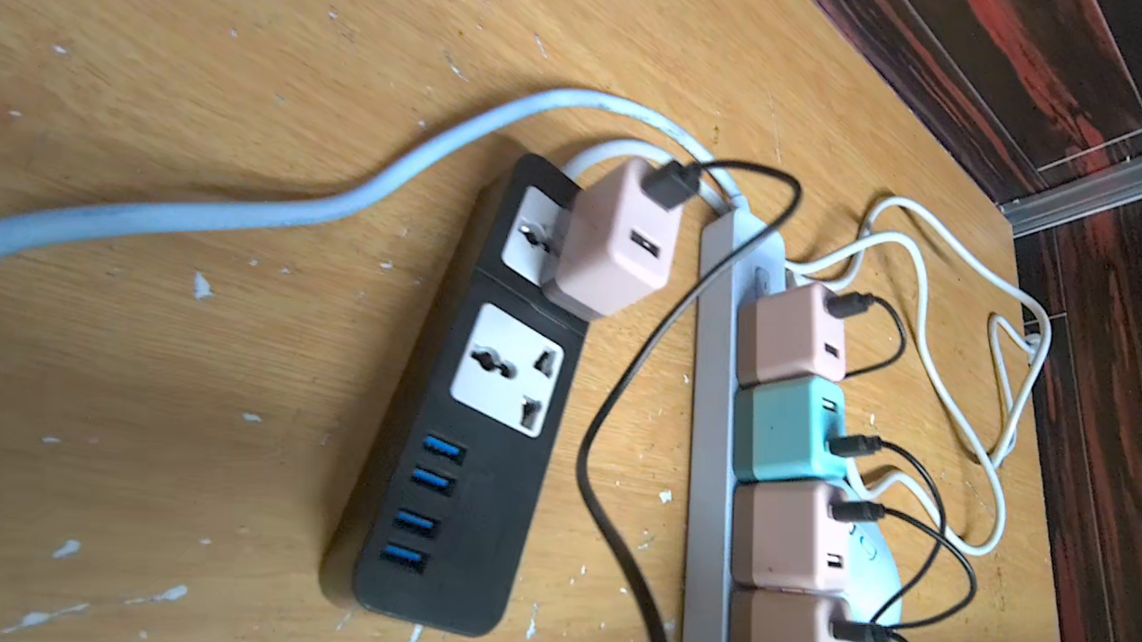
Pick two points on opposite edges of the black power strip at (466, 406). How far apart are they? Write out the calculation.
Actual span ≈ 15.3 cm
Opposite edges: (404, 619), (540, 158)
Apparent span = sqrt((540 - 404)^2 + (619 - 158)^2) = 481 px
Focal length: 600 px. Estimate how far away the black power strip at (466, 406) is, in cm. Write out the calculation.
Depth = focal length * actual span / apparent span = 600 * 15.3 / 481 = 19.1 cm
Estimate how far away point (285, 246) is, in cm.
19.2
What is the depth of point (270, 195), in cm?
19.2
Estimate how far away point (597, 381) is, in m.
0.27
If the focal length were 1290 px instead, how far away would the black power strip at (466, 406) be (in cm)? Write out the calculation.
Depth = focal length * actual span / apparent span = 1290 * 15.3 / 481 = 41.0 cm
